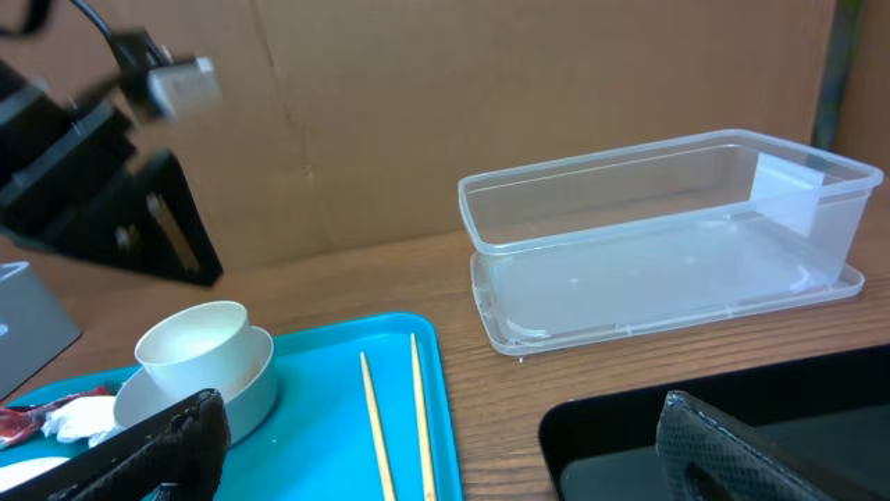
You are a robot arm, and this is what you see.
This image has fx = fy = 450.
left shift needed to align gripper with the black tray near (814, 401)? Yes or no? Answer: No.
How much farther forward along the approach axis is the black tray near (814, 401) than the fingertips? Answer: ~0.141 m.
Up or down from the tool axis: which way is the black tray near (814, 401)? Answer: Down.
